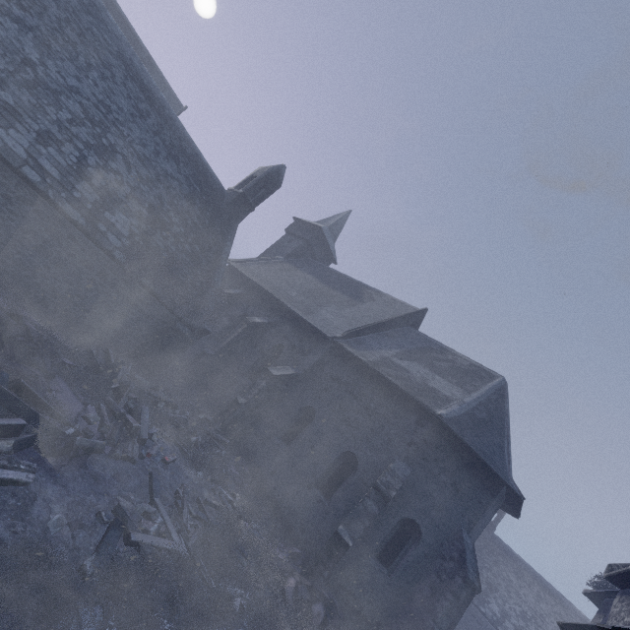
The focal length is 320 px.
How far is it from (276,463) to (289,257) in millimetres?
18343

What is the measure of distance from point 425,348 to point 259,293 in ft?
36.0

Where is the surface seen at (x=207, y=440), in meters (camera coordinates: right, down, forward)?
(-4.12, 4.79, 12.03)

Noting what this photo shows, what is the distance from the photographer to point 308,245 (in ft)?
92.8

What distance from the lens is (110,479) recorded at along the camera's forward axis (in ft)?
22.2

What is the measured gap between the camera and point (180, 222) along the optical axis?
1415cm

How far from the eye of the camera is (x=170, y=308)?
494 inches

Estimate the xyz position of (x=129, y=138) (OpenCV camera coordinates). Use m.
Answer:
(-7.30, -6.95, 12.40)

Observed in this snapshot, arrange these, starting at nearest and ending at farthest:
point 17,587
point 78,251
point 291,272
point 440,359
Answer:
point 17,587
point 78,251
point 440,359
point 291,272

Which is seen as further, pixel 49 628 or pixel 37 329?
pixel 37 329

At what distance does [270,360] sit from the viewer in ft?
56.5

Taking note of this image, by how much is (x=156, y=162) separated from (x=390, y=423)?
14.6 meters

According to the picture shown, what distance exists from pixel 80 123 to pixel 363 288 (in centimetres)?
1733

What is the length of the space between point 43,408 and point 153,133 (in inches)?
488

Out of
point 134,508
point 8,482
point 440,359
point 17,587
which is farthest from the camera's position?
point 440,359

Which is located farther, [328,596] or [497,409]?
[497,409]

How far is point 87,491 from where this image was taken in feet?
19.7

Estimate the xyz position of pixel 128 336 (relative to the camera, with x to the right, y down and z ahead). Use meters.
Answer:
(-7.22, 0.82, 12.20)

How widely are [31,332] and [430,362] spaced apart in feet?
49.0

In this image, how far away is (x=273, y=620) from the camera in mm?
7031

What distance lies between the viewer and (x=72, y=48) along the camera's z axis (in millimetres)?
10875

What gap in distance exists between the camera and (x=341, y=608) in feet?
33.8

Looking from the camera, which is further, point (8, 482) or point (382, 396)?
point (382, 396)
